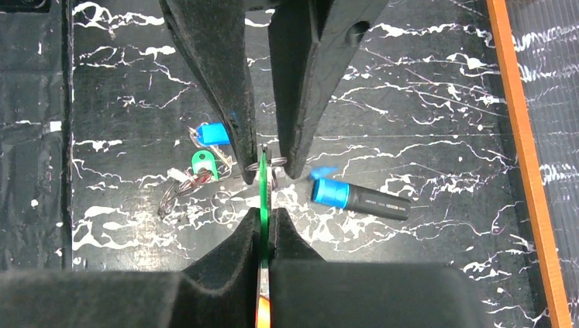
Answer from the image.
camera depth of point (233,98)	0.11 m.
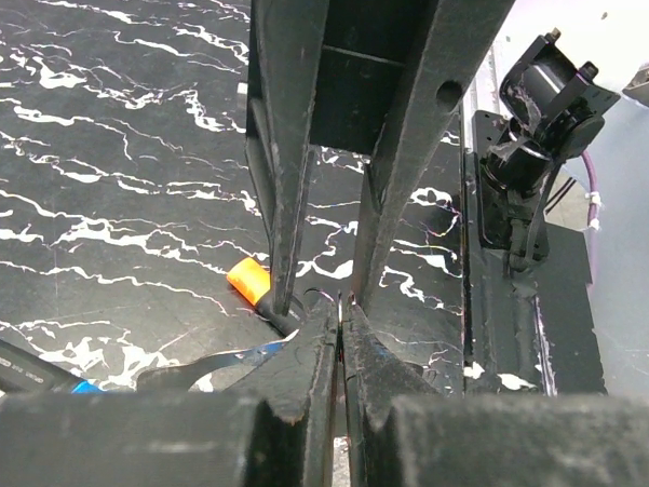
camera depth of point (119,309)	0.34 m.
